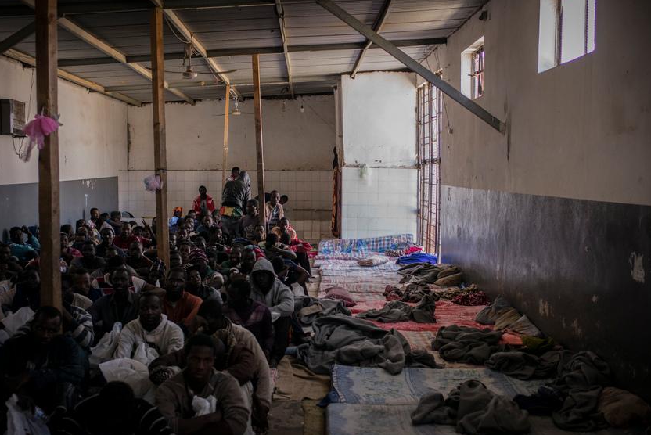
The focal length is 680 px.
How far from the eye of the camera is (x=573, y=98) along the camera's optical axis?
245 inches

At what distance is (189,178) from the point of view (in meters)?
19.3

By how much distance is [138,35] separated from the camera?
32.1ft

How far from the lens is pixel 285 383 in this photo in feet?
19.5

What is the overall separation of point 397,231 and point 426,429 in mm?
10131

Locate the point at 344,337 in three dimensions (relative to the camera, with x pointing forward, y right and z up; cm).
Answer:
(684, 19, -122)

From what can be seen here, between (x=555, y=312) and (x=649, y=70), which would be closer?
(x=649, y=70)

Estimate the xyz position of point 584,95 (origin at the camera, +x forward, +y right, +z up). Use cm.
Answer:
(596, 227, 107)

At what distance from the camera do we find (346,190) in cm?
1489

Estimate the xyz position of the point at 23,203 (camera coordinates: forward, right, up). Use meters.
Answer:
(11.75, -5.22, 0.24)

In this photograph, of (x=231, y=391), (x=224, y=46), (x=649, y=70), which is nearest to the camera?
(x=231, y=391)

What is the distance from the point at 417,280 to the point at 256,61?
14.8ft

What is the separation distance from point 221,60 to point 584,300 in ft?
28.3

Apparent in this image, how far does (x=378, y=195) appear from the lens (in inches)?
583

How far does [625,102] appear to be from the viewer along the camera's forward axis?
5201mm

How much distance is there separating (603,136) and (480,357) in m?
2.33

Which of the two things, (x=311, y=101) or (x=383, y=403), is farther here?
(x=311, y=101)

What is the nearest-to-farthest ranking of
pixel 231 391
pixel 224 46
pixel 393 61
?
pixel 231 391, pixel 224 46, pixel 393 61

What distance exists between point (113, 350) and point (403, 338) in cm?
304

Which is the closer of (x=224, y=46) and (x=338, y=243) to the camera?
(x=224, y=46)

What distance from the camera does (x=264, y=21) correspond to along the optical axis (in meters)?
9.30

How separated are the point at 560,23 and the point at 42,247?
5.30 metres

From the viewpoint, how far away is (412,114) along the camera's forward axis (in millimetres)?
14692
